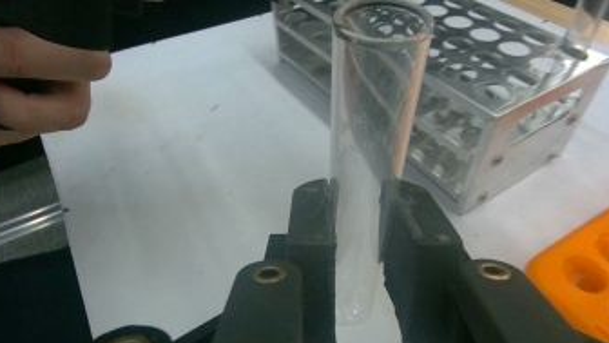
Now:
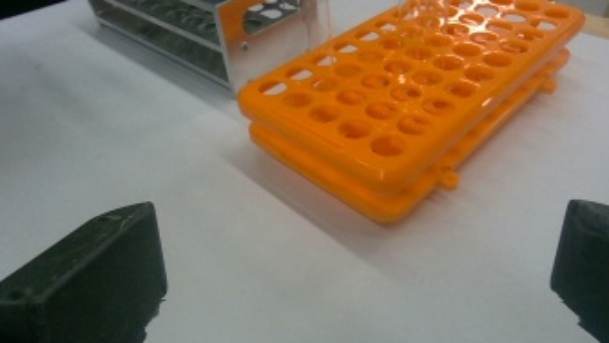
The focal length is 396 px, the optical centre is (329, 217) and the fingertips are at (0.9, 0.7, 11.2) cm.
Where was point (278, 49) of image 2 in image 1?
[527, 157]
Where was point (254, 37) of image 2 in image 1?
[512, 145]
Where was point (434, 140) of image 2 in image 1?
out of view
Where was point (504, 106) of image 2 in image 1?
out of view
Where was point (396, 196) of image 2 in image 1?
out of view
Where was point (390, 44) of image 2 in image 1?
out of view
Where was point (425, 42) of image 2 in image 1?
out of view
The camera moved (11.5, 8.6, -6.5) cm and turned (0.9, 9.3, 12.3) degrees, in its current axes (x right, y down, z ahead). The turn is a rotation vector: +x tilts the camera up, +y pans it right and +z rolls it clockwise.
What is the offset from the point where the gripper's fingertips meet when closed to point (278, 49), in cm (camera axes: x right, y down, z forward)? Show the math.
Match in image 1: (527, 157)
Lens distortion: small
With the camera's turn undone = (527, 157) rotated by (-0.9, -9.3, -12.3) degrees = (437, 135)
Parallax in x = 437 - 278 = 159 px
Pixels from centre = 437 - 329 = 108 px
Depth = (focal length * move right - pixels from centre * move ahead) / parallax = (396 * 11.5 - 108 * (-6.5)) / 159 = (4554 - (-702)) / 159 = 5256 / 159 = 33.1 cm
Right of the camera = (x - centre x) * depth / focal length = (278 - 329) * 33.1 / 396 = -4.3 cm
Down from the camera = (y - centre y) * depth / focal length = (49 - 217) * 33.1 / 396 = -14.0 cm
From the fingertips = (right, down, depth) - fingertips = (-4.3, -14.0, 33.1) - (0.9, 0.7, 11.2) = (-5.2, -14.7, 21.9) cm
Between the fingers? no
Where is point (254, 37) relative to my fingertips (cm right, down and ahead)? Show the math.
Match in image 1: (512, 145)
Lens distortion: small
With the camera's turn undone = (512, 145) rotated by (-0.9, -9.3, -12.3) degrees = (422, 127)
Parallax in x = 422 - 254 = 168 px
Pixels from centre = 422 - 329 = 93 px
Depth = (focal length * move right - pixels from centre * move ahead) / parallax = (396 * 11.5 - 93 * (-6.5)) / 168 = (4554 - (-604.5)) / 168 = 5158.5 / 168 = 30.7 cm
Right of the camera = (x - centre x) * depth / focal length = (254 - 329) * 30.7 / 396 = -5.8 cm
Down from the camera = (y - centre y) * depth / focal length = (37 - 217) * 30.7 / 396 = -14.0 cm
From the fingertips = (right, down, depth) - fingertips = (-5.8, -14.0, 30.7) - (0.9, 0.7, 11.2) = (-6.7, -14.7, 19.5) cm
Between the fingers? no
